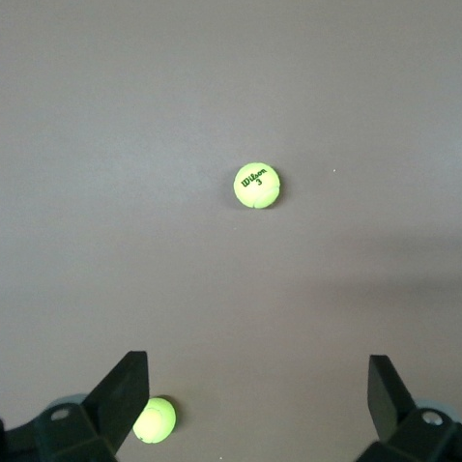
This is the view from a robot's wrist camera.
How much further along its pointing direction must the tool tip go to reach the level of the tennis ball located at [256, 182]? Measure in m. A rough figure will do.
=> Approximately 0.39 m.
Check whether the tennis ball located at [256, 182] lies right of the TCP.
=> Nope
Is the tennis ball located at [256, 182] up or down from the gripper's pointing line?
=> Up.
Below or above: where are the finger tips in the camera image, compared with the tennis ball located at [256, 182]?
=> Below.
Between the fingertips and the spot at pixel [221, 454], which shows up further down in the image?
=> The spot at pixel [221, 454].
